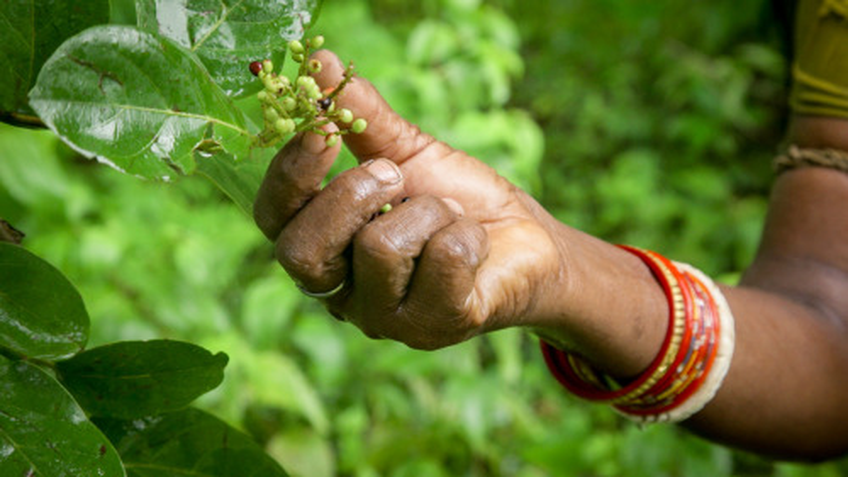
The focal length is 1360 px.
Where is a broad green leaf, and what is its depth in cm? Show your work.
Location: (136, 102)
Edge pixels: (41, 72), (248, 138)
Size in pixels = √((248 - 41)² + (138 - 72)²) = 217 px
Physical size ≈ 7.5 cm
Distance from the camera = focal length × physical size / size in pixels = 1360 × 7.5 / 217 = 47.0 cm
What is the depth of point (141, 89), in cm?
47.4
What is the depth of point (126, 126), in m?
0.472
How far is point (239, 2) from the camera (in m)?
0.520
